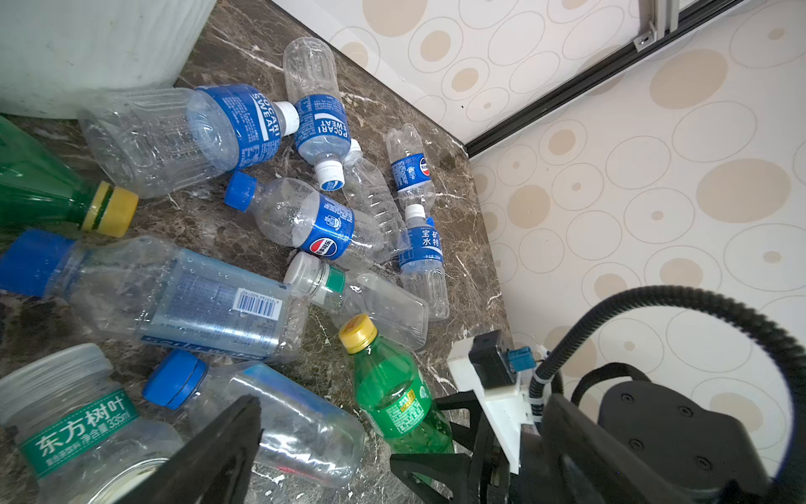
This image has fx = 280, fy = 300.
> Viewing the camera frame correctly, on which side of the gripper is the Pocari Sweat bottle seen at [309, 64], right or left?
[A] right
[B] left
B
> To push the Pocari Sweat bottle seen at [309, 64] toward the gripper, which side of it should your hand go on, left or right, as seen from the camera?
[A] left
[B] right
A
